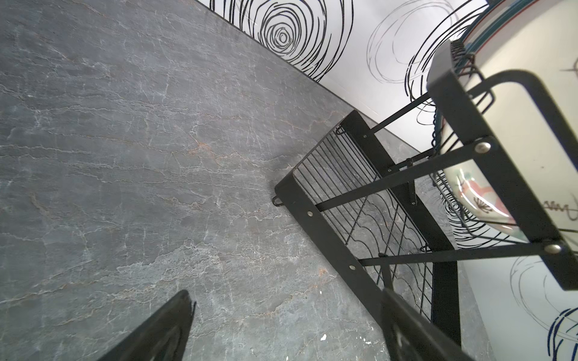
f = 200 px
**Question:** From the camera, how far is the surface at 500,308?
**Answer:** The surface at 500,308 lies at roughly 598 mm from the camera.

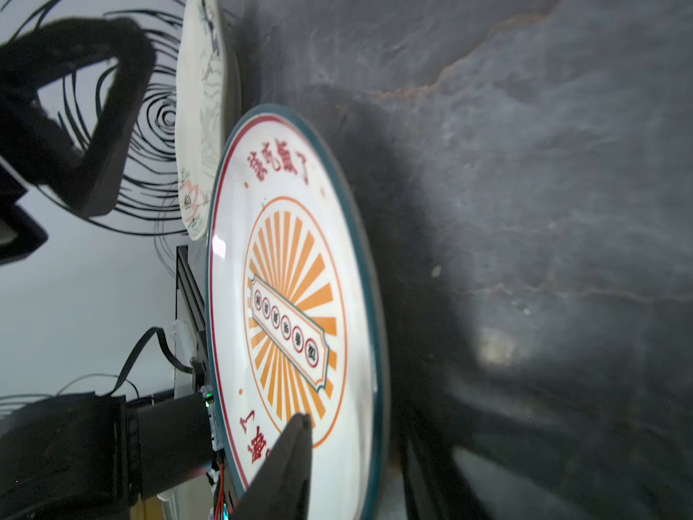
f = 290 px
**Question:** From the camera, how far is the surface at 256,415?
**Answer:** The surface at 256,415 lies at roughly 190 mm from the camera.

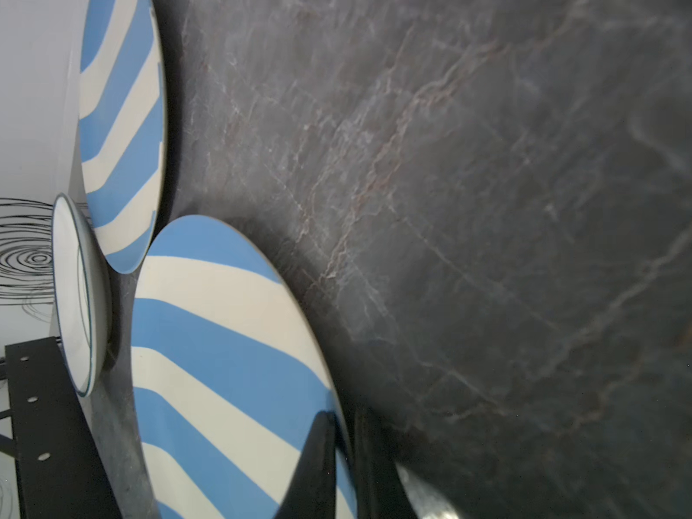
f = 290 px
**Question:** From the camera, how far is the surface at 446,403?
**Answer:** The surface at 446,403 lies at roughly 81 mm from the camera.

